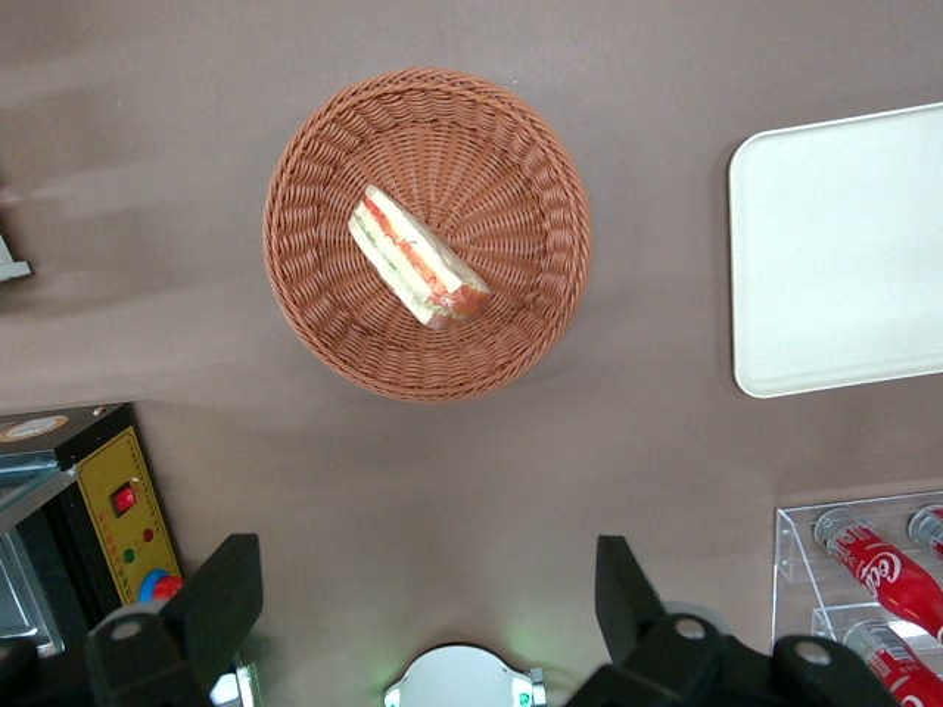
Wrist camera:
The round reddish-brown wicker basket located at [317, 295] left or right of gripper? left
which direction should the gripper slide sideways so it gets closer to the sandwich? left
